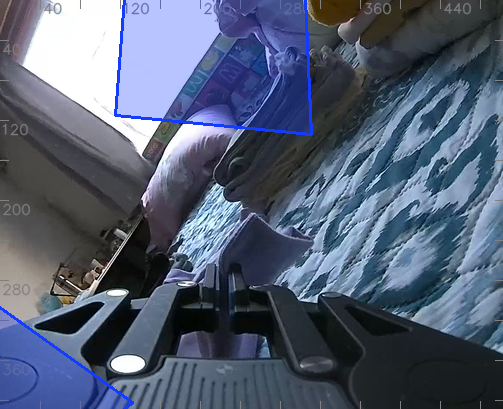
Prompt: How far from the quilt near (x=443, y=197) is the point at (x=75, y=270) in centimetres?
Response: About 229 centimeters

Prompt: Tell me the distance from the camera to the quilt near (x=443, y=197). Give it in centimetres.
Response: About 18 centimeters

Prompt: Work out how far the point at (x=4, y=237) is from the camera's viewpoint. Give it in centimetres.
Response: About 181 centimeters

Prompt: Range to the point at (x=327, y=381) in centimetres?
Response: About 5 centimeters

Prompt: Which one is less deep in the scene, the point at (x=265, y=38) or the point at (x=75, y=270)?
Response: The point at (x=265, y=38)

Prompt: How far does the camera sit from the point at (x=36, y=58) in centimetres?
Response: About 172 centimeters

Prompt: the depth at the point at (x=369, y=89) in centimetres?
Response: About 39 centimeters

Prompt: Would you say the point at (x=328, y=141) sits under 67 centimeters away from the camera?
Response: Yep

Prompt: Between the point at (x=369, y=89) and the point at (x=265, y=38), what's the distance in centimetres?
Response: About 68 centimeters

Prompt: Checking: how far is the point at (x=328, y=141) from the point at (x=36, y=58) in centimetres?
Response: About 224 centimeters

